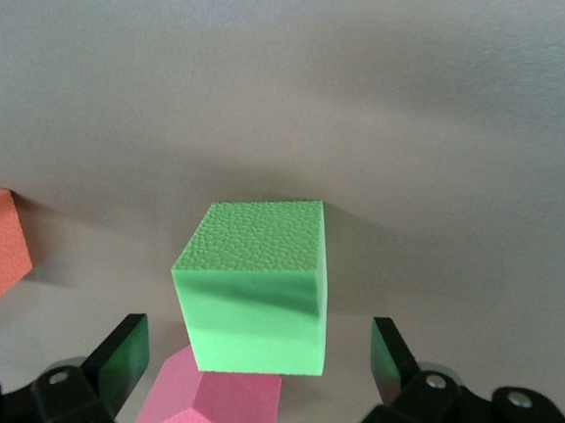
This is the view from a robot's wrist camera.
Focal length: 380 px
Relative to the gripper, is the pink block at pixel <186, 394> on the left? yes
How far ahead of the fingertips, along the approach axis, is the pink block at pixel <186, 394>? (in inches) 1.7
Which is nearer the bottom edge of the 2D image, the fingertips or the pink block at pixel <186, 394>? the pink block at pixel <186, 394>
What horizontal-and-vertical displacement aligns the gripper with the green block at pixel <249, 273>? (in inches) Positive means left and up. (+0.1, +1.3)
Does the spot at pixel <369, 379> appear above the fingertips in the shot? no
